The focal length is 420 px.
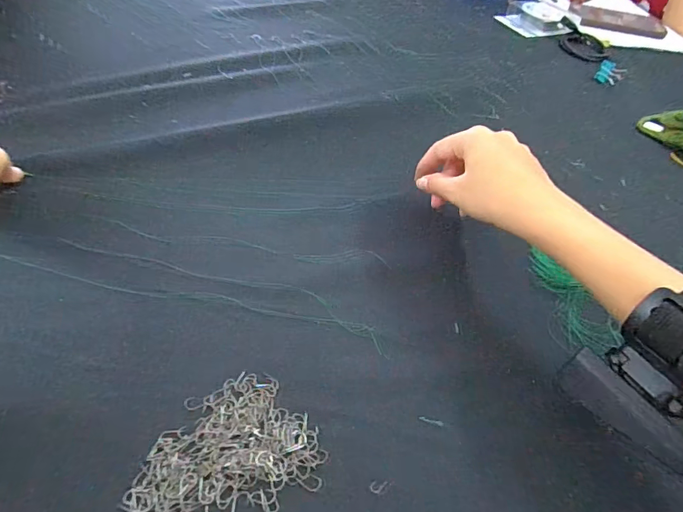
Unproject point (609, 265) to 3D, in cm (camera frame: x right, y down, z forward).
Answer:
(14.8, 0.5, 23.0)

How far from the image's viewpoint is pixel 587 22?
0.653 meters

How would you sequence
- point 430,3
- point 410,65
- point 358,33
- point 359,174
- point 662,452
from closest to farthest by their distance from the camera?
1. point 662,452
2. point 359,174
3. point 410,65
4. point 358,33
5. point 430,3

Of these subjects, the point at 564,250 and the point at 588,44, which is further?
the point at 588,44

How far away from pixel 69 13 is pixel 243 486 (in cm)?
61.1

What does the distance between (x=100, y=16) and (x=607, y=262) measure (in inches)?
25.48

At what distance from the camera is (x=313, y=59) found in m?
0.520

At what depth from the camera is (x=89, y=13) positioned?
21.36 inches

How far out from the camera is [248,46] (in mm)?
533

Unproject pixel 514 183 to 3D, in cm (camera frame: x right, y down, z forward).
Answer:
(11.2, -4.8, 26.9)

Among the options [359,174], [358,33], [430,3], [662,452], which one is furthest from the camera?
[430,3]

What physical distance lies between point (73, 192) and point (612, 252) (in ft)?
1.280

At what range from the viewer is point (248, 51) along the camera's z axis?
0.521 metres

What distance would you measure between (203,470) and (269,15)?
59.6 cm

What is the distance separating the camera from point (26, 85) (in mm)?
441

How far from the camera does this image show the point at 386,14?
0.647 meters

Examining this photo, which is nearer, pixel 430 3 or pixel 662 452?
pixel 662 452

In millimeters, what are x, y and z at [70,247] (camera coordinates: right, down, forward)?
(-197, -7, 311)

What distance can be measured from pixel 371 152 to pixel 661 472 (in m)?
0.307

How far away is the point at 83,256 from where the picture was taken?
1.020 feet

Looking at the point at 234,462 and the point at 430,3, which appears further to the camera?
the point at 430,3

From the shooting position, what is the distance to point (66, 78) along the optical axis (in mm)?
459

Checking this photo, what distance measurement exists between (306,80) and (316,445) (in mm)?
394
